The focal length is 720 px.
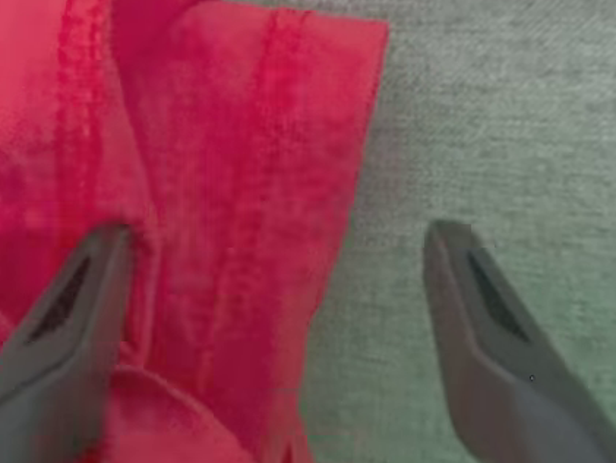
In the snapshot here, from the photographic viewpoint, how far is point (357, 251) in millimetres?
123

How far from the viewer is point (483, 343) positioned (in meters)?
0.085

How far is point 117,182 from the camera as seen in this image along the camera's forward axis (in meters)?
0.098

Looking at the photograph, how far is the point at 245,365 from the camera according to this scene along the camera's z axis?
0.113 meters

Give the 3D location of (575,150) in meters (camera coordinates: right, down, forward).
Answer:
(0.041, -0.013, 0.113)

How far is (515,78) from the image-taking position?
11.4 centimetres

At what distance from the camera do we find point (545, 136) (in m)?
0.114

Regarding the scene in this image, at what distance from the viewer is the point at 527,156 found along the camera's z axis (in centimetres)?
11.5

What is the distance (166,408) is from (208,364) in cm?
1.5

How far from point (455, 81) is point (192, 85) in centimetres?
4.2

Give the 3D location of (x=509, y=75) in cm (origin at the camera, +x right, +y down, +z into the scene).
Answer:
(3.2, -2.5, 11.4)

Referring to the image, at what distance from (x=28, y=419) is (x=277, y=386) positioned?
46mm

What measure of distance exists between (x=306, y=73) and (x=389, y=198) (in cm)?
2.6

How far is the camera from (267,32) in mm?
107

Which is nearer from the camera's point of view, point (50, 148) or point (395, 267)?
point (50, 148)

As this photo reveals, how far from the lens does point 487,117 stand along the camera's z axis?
11.5 centimetres

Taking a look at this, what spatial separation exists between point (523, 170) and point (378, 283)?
2.9 centimetres

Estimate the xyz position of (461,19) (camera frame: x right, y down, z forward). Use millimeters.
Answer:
(25, -34, 114)
